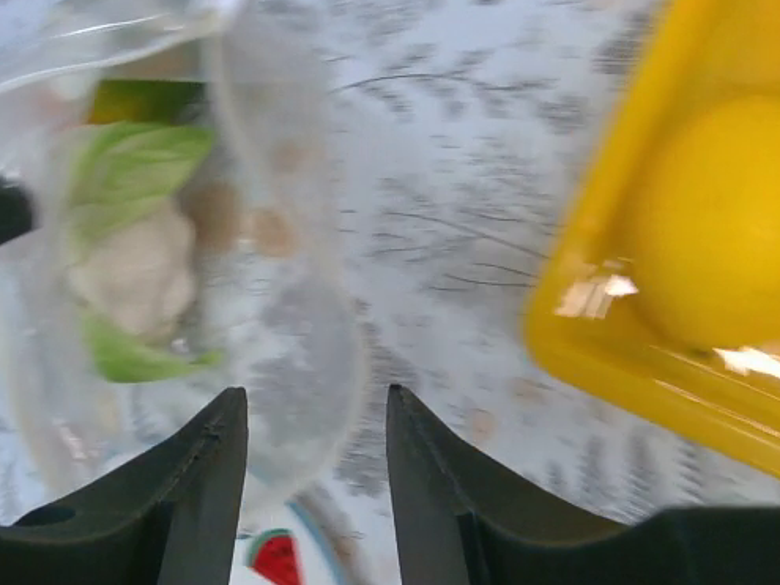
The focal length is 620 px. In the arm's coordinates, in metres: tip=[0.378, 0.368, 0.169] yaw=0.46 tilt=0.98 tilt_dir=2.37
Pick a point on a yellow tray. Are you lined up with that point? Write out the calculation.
Yellow tray: at (742, 29)
Where the gripper would land if lowered straight down: (466, 370)
Offset right in the picture: about 0.108 m
Offset up in the picture: about 0.133 m
Picture right, in the arm's axes = (cos(yaw), sin(yaw)) = (cos(0.46), sin(0.46)) = (0.896, 0.444)
Picture up, in the arm's axes = (-sin(yaw), cos(yaw)) = (-0.444, 0.896)
Move = offset right * picture right + offset up * picture up = 0.108 * (0.896, 0.444) + 0.133 * (-0.444, 0.896) = (0.038, 0.167) m
Goal = tip + move = (0.378, 0.368) + (0.038, 0.167) = (0.416, 0.535) m
Length of the move = sqrt(0.038^2 + 0.167^2) = 0.171 m
Lined up (within 0.02 m)? 0.171 >= 0.02, so no
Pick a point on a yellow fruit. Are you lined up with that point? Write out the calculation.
Yellow fruit: at (725, 218)
Where the gripper would land if lowered straight down: (466, 370)
Offset right in the picture: about 0.095 m
Offset up in the picture: about 0.051 m
Picture right, in the arm's axes = (cos(yaw), sin(yaw)) = (cos(0.46), sin(0.46)) = (0.896, 0.444)
Picture up, in the arm's axes = (-sin(yaw), cos(yaw)) = (-0.444, 0.896)
Move = offset right * picture right + offset up * picture up = 0.095 * (0.896, 0.444) + 0.051 * (-0.444, 0.896) = (0.062, 0.088) m
Goal = tip + move = (0.378, 0.368) + (0.062, 0.088) = (0.440, 0.456) m
Length of the move = sqrt(0.062^2 + 0.088^2) = 0.108 m
Lined up (within 0.02 m)? 0.108 >= 0.02, so no
